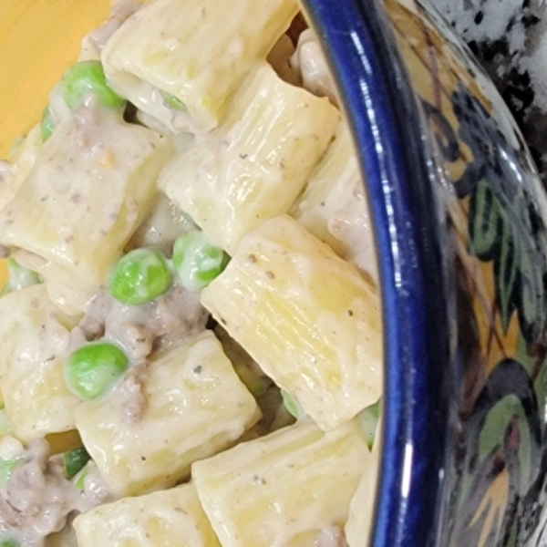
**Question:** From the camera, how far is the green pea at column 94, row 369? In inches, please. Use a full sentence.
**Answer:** From the lens, the green pea at column 94, row 369 is about 8.1 in away.

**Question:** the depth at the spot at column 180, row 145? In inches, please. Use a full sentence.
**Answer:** The distance between the lens and the spot at column 180, row 145 is 8.1 in.

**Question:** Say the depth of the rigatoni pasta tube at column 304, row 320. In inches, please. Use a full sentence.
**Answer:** The camera sees the rigatoni pasta tube at column 304, row 320 at a depth of 7.1 in.

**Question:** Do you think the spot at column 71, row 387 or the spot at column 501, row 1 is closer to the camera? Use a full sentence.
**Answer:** Between the spot at column 71, row 387 and the spot at column 501, row 1, the one closer to the camera is the spot at column 501, row 1.

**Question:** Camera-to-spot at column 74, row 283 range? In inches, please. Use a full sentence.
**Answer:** The distance from the camera to the spot at column 74, row 283 is 8.4 in.

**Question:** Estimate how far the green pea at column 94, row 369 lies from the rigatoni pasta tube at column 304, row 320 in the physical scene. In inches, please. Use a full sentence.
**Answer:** The real-world distance between the rigatoni pasta tube at column 304, row 320 and the green pea at column 94, row 369 is approximately 1.5 in.

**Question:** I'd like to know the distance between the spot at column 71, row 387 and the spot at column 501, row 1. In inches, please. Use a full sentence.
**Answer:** From the spot at column 71, row 387 to the spot at column 501, row 1 it is 3.3 in.

